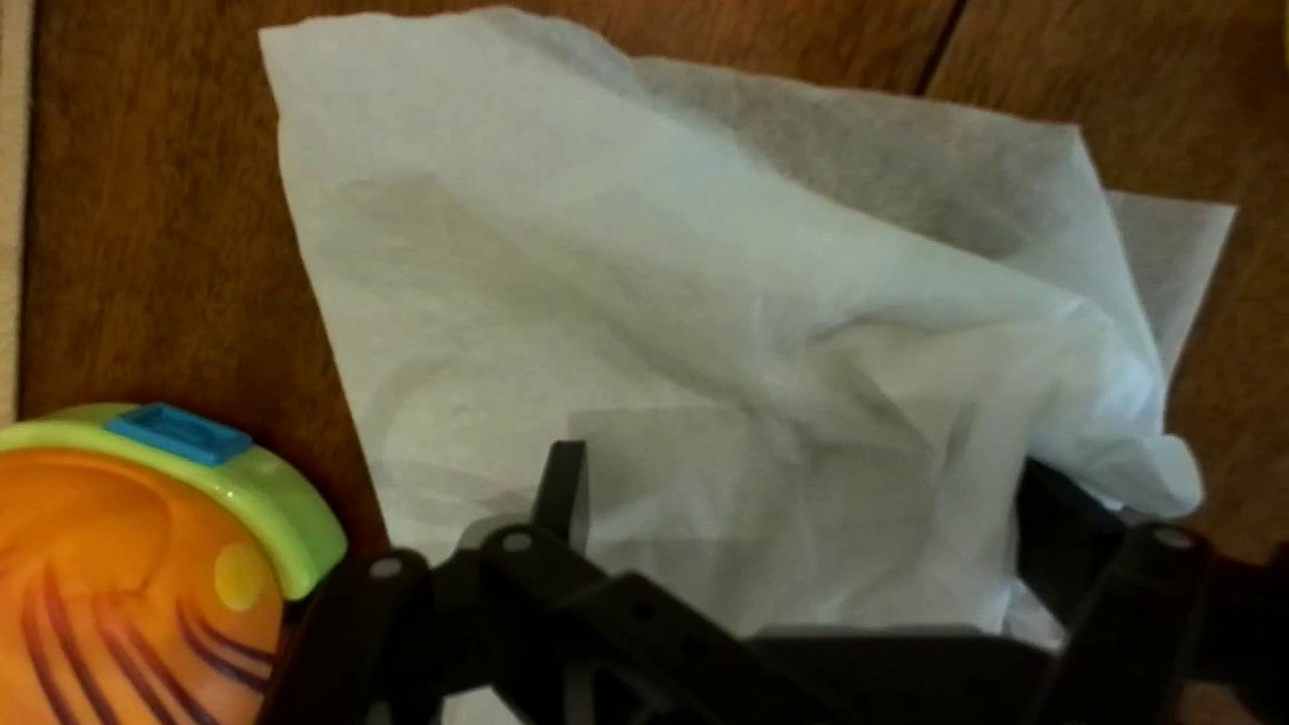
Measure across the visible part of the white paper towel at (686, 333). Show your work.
Physical size ~ 17.7 cm
Endpoints: (303, 254), (1162, 433)
Size in pixels = sqrt((1162 - 303)**2 + (433 - 254)**2) = 877 px
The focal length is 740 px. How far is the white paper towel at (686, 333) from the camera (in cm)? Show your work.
Distance = focal length * physical size / size in pixels = 740 * 17.7 / 877 = 14.9 cm
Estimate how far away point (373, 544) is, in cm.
17.4
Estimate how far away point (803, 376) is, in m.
0.152
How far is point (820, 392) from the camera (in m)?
0.153
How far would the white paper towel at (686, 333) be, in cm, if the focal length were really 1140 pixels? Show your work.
Distance = focal length * physical size / size in pixels = 1140 * 17.7 / 877 = 23.0 cm
